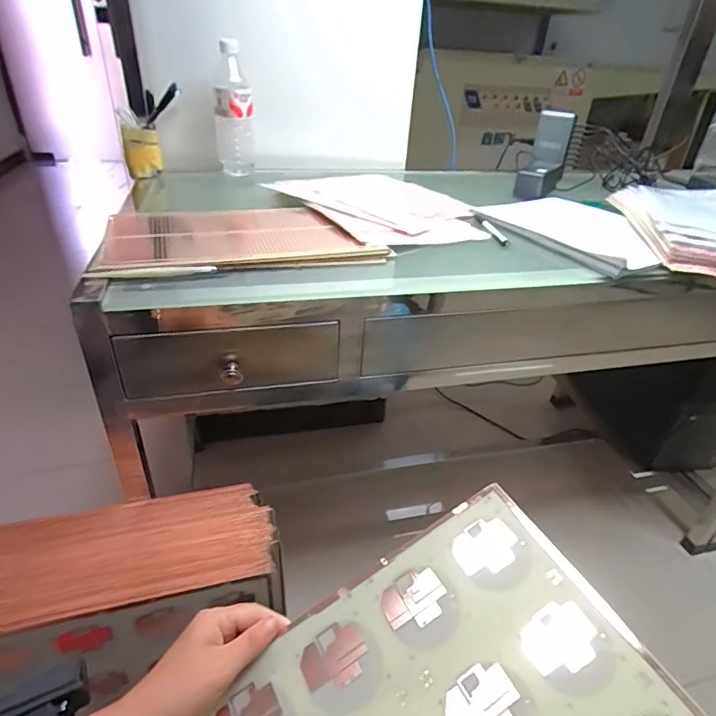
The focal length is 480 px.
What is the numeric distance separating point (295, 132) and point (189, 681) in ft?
3.087

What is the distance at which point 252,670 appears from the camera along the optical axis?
39.4 centimetres

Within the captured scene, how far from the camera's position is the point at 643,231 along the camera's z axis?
2.320 feet

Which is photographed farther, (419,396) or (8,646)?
(419,396)

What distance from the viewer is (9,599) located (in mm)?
520

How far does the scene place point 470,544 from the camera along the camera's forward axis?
1.439 ft

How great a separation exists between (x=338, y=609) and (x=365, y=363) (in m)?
0.285

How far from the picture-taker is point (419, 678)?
0.378m

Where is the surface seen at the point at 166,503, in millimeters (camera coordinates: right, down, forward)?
(-253, 193, 633)

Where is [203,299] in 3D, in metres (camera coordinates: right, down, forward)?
(-0.164, -0.063, 0.510)

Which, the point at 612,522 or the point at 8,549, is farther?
the point at 612,522

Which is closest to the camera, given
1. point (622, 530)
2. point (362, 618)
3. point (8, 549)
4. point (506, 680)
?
point (506, 680)

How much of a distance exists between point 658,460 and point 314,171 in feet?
3.370

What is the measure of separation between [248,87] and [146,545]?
0.779m

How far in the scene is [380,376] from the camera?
0.630 metres

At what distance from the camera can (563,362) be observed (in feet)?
2.356

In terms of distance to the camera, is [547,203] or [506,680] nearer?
[506,680]

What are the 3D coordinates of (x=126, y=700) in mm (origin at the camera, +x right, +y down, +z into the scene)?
(-166, 245, 343)

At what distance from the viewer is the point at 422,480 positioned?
3.721 feet

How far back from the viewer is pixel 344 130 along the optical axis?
1.025m

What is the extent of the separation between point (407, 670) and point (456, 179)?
904mm

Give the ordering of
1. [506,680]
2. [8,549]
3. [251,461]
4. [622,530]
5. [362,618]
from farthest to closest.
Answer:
[251,461], [622,530], [8,549], [362,618], [506,680]

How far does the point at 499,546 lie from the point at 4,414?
2031 mm
